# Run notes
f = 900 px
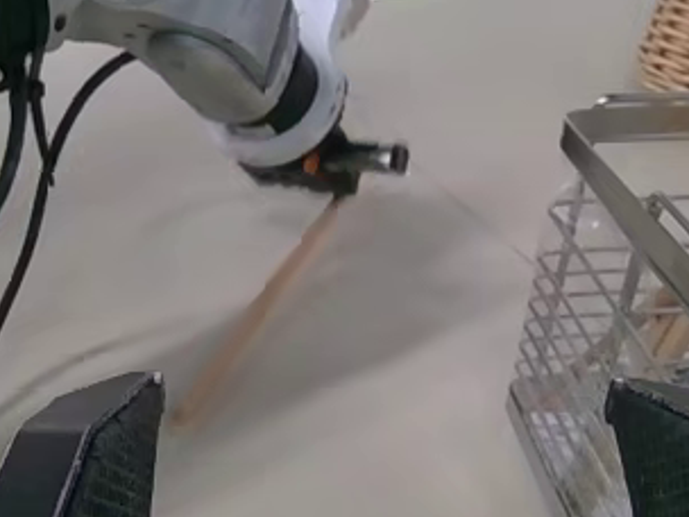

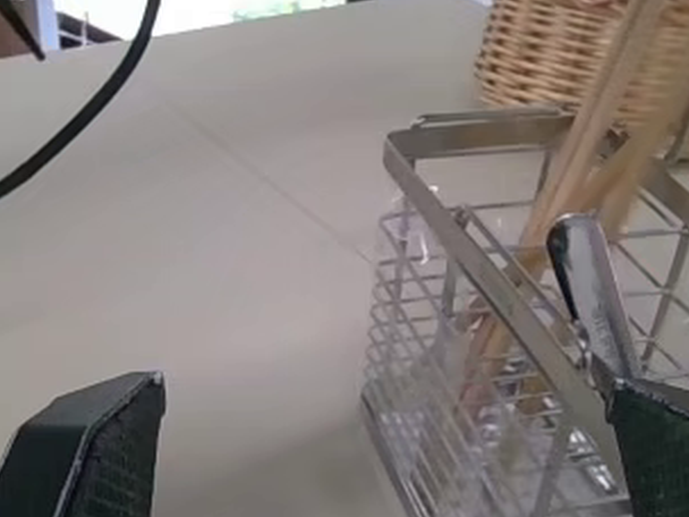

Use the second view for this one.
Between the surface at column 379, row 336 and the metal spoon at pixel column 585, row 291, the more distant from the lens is the surface at column 379, row 336.
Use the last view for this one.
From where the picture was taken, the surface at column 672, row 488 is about 87 millimeters away.
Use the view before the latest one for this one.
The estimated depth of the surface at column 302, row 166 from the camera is 449 millimeters.
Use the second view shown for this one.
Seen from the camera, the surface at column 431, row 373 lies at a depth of 333 millimeters.
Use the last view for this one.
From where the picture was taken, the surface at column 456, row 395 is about 321 millimeters away.
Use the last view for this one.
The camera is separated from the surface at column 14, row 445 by 73 millimeters.
